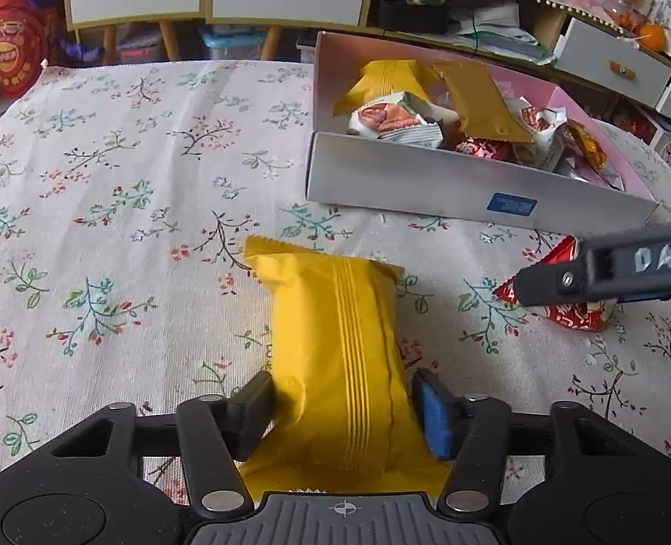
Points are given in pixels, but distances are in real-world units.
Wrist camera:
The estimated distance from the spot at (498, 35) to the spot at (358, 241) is 98.3 cm.
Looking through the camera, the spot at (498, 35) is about 89.3 cm away.
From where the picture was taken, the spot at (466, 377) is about 17.5 cm away.
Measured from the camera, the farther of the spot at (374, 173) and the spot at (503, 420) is the spot at (374, 173).
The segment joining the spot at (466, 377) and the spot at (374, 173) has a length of 11.5 cm.
